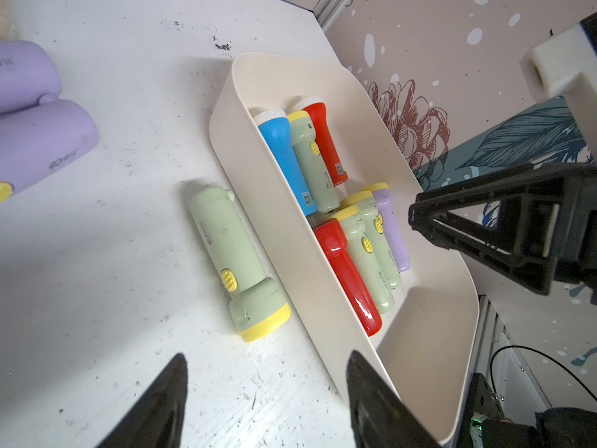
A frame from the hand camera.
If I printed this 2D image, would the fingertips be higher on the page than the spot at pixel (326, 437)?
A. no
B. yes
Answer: B. yes
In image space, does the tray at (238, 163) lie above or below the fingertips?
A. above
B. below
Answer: A. above
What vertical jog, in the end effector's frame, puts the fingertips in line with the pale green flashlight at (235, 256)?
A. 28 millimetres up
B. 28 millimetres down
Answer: B. 28 millimetres down
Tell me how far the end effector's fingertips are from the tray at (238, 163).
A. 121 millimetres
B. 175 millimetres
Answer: B. 175 millimetres
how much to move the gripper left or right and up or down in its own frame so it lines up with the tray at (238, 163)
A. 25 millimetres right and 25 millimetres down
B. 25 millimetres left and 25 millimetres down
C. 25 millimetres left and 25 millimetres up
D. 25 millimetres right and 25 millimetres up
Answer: C. 25 millimetres left and 25 millimetres up
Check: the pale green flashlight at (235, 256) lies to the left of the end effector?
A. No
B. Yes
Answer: B. Yes
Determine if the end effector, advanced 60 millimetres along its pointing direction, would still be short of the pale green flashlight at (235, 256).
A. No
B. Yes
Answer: B. Yes
